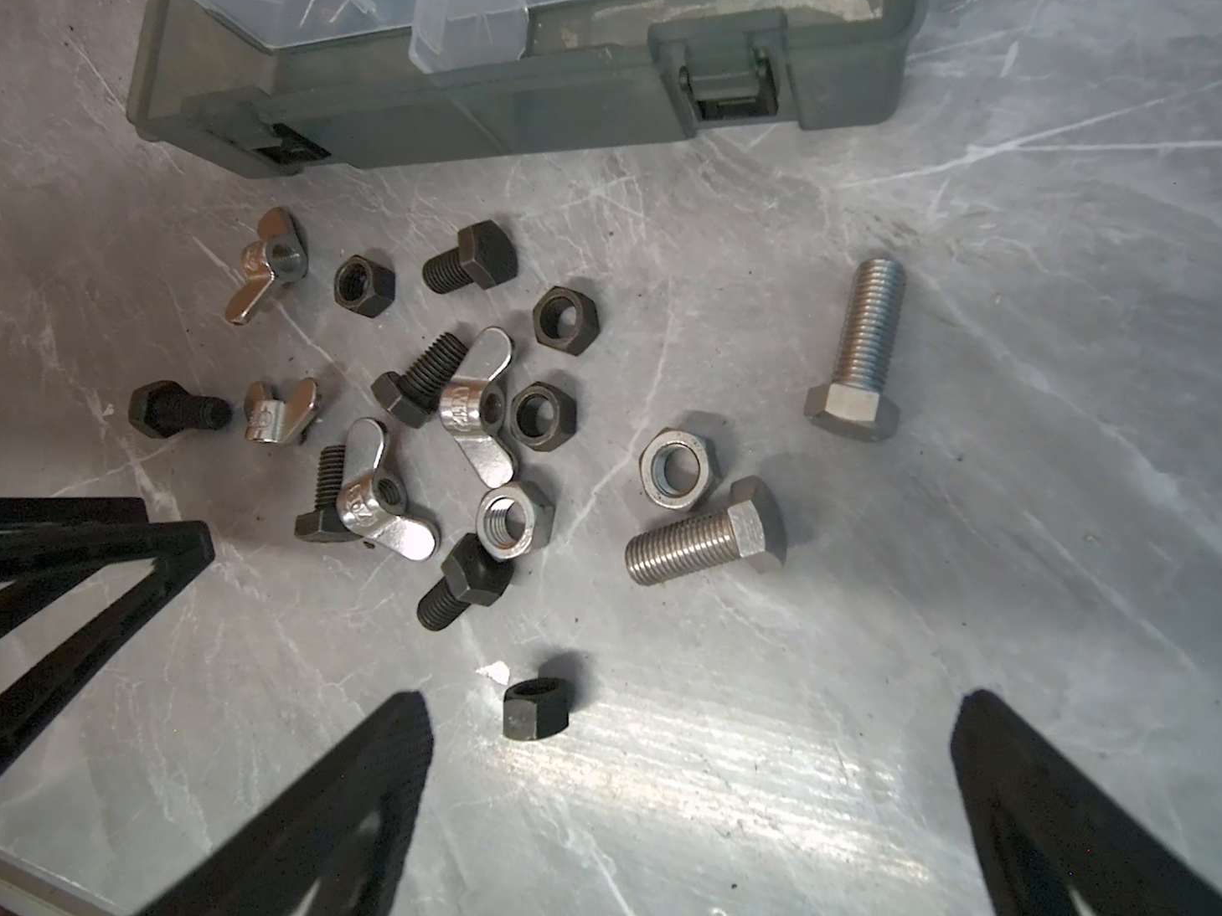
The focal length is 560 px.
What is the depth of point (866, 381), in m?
0.164
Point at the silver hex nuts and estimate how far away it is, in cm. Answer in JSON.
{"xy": [678, 470], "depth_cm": 19.4}
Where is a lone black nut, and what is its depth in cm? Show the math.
Location: (535, 707)
Endpoints: (503, 709), (569, 709)
Span in pixels = 569 - 503 = 66 px
Physical span ~ 2.1 cm
Depth = focal length * physical span / span in pixels = 560 * 2.1 / 66 = 17.8 cm
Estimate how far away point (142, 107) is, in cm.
22.8
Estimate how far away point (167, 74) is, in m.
0.236
